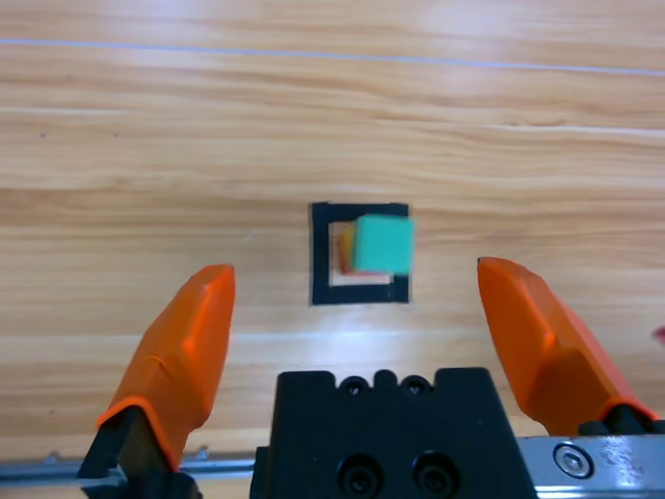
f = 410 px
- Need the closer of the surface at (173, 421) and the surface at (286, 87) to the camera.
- the surface at (173, 421)
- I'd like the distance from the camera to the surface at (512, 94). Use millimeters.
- 436 mm
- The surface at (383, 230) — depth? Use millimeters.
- 335 mm
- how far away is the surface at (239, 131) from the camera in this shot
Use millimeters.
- 407 mm
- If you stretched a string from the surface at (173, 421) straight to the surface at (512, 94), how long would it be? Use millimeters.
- 465 mm
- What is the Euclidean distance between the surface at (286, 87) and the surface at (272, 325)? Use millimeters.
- 240 mm
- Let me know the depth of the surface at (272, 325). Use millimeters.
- 402 mm
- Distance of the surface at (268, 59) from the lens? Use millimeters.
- 413 mm
